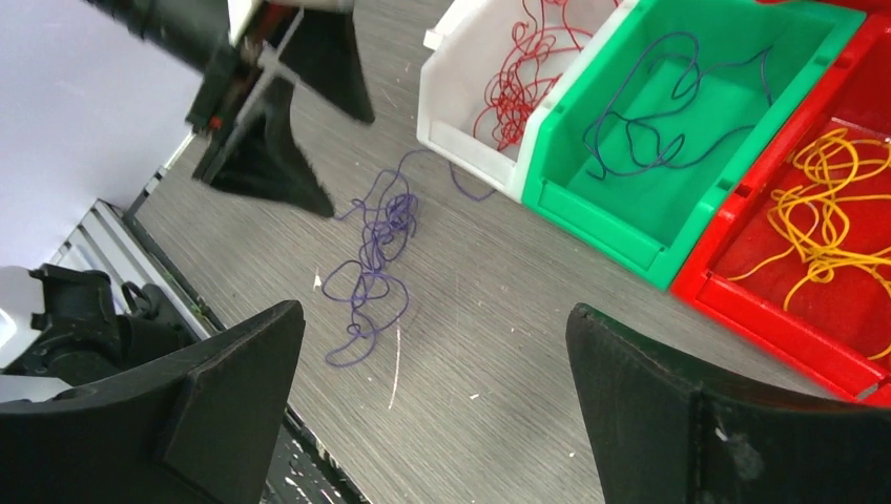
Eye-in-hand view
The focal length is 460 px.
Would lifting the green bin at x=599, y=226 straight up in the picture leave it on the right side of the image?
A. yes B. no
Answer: A.
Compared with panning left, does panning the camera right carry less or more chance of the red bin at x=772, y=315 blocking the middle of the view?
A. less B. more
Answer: B.
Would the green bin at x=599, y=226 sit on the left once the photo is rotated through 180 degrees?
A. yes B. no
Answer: A.
